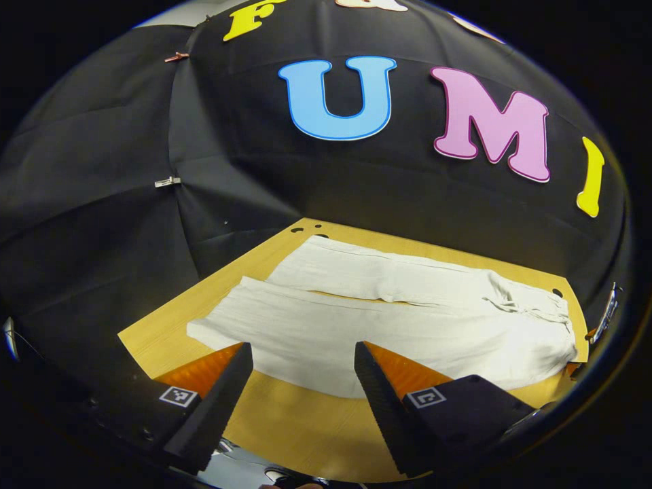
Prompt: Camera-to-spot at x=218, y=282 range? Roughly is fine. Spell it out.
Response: eighteen inches

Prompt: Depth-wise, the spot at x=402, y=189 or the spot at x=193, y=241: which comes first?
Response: the spot at x=402, y=189

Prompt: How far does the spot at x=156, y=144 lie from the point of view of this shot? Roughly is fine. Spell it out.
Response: twenty-one inches

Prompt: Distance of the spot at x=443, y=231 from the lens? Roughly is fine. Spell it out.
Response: twenty-four inches

